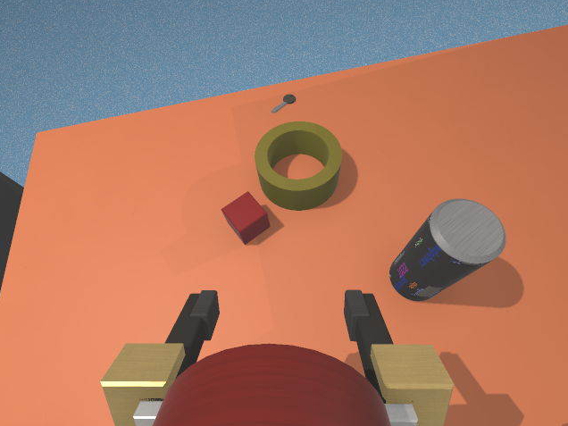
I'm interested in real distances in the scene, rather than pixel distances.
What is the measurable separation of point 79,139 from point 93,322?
290mm

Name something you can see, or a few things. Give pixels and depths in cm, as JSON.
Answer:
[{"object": "can", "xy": [447, 249], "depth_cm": 21.8}, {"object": "block", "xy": [246, 217], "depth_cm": 34.5}, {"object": "key", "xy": [286, 100], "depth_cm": 48.0}]

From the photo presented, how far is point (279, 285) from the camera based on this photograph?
1.135 feet

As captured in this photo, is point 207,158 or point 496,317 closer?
point 496,317

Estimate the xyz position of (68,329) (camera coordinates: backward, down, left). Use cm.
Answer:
(-33.7, 13.0, 23.9)

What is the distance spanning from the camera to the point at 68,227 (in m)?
0.399

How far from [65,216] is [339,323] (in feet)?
1.244

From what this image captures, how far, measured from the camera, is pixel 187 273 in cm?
35.9

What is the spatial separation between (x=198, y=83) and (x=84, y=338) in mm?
1366

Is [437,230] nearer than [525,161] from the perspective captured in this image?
Yes

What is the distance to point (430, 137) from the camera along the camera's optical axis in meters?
0.431

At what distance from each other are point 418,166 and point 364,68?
0.690 ft

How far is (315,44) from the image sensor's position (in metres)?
1.538

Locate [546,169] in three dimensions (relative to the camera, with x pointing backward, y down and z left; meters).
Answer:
(-0.396, -0.057, -0.342)

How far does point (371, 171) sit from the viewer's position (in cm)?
41.1

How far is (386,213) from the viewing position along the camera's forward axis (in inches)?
14.97

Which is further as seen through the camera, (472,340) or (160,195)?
(160,195)

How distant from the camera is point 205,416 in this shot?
0.066 meters
